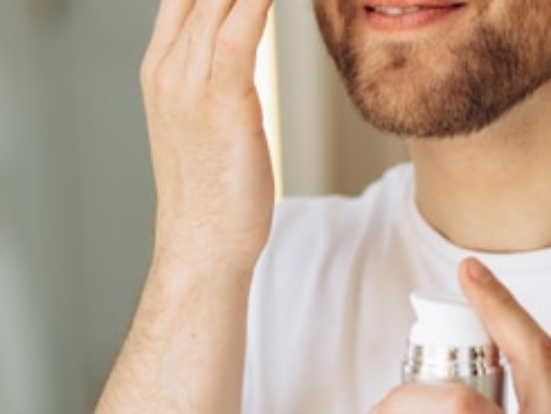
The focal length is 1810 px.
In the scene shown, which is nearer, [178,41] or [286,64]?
[178,41]

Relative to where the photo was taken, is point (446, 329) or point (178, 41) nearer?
point (446, 329)

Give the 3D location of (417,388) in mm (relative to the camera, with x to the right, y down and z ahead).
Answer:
(61, 78, 786)

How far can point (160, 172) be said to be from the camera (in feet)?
3.15

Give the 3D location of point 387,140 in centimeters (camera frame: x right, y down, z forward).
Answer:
(7, -4, 112)

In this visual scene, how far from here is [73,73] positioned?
345 cm

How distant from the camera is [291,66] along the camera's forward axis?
1124 mm

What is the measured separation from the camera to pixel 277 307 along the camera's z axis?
3.50 ft

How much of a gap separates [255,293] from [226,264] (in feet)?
0.44

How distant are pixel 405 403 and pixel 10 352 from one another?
2.84 meters

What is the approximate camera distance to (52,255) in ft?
11.4

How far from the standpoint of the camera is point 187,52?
3.10 ft

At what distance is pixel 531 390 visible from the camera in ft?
2.58

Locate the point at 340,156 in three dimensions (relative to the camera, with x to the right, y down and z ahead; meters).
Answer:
(0.04, -0.03, 1.14)

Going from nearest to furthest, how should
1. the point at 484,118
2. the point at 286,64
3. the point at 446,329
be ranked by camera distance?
1. the point at 446,329
2. the point at 484,118
3. the point at 286,64

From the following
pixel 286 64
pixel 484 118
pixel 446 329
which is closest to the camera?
pixel 446 329

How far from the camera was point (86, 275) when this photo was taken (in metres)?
3.47

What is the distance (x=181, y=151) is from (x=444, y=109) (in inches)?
5.5

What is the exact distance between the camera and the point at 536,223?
0.98 meters

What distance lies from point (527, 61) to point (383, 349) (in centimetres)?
19

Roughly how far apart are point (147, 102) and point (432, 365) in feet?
0.84

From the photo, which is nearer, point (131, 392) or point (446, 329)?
point (446, 329)

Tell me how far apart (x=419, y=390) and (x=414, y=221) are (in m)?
0.25
